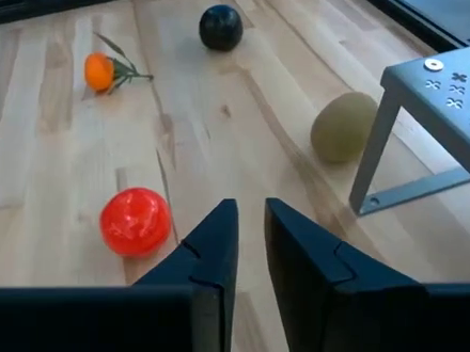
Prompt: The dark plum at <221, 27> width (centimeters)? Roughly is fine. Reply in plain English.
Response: The estimated width of the dark plum at <221, 27> is 6 cm.

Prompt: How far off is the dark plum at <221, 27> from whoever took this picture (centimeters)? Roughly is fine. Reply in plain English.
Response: From where the picture was taken, the dark plum at <221, 27> is about 44 cm away.

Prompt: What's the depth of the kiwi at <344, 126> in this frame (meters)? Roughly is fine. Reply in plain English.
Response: From the lens, the kiwi at <344, 126> is about 0.30 m away.

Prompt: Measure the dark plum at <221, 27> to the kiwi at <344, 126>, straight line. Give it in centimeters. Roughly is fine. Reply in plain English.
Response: A string stretched from the dark plum at <221, 27> to the kiwi at <344, 126> would measure 23 cm.

